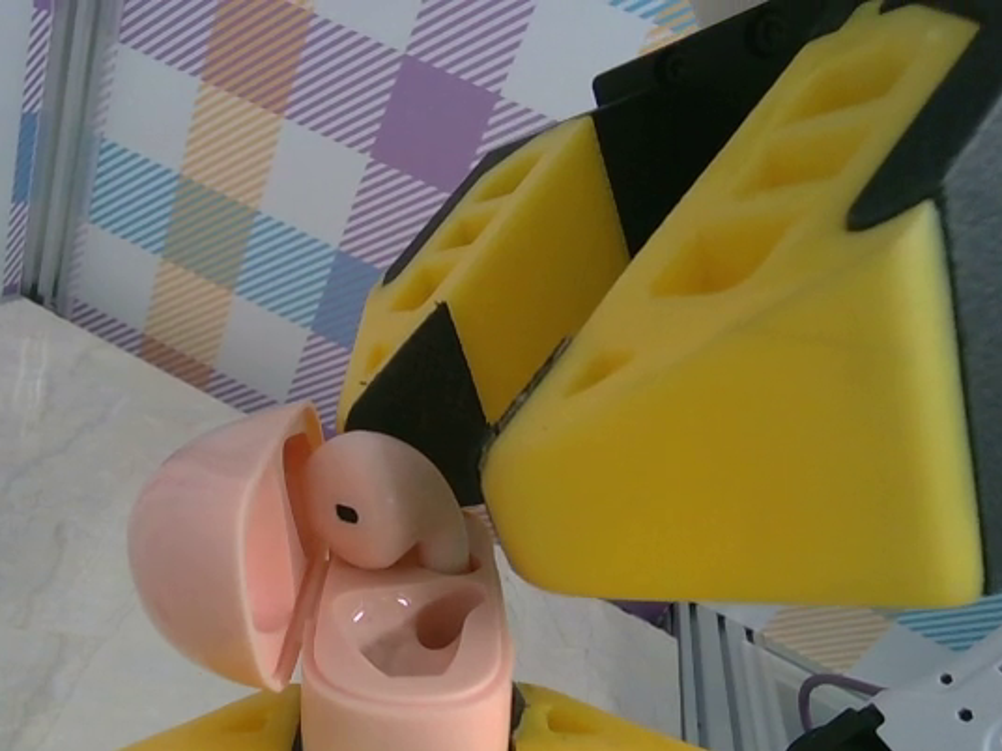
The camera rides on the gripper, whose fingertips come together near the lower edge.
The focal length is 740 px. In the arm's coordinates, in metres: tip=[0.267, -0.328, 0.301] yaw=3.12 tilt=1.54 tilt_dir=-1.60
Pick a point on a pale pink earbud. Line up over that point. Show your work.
Pale pink earbud: pixel (376, 507)
Spot straight below the gripper: (406, 728)
Error right in the image ≈ -0.014 m
Error up in the image ≈ 0.001 m
Image right, in the arm's axes = (cos(yaw), sin(yaw)) = (cos(3.12), sin(3.12)) = (-1.000, 0.022)
Image up, in the arm's axes = (-sin(yaw), cos(yaw)) = (-0.022, -1.000)
Move = error right × image right + error up × image up = -0.014 × (-1.000, 0.022) + 0.001 × (-0.022, -1.000) = (0.014, -0.001) m
Goal = tip + move = (0.267, -0.328) + (0.014, -0.001) = (0.281, -0.329) m
Distance to move = √(0.014² + (-0.001)²) = 0.014 m
Lined up before the move (within 0.02 m)? 0.014 < 0.02, so yes
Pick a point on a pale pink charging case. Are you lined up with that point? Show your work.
Pale pink charging case: pixel (402, 731)
Spot straight below the gripper: (406, 728)
Error right in the image ≈ -0.010 m
Error up in the image ≈ -0.022 m
Image right, in the arm's axes = (cos(yaw), sin(yaw)) = (cos(3.12), sin(3.12)) = (-1.000, 0.022)
Image up, in the arm's axes = (-sin(yaw), cos(yaw)) = (-0.022, -1.000)
Move = error right × image right + error up × image up = -0.010 × (-1.000, 0.022) + (-0.022) × (-0.022, -1.000) = (0.010, 0.022) m
Goal = tip + move = (0.267, -0.328) + (0.010, 0.022) = (0.277, -0.306) m
Distance to move = √(0.010² + 0.022²) = 0.024 m
Lined up (within 0.02 m)? 0.024 ≥ 0.02, so no
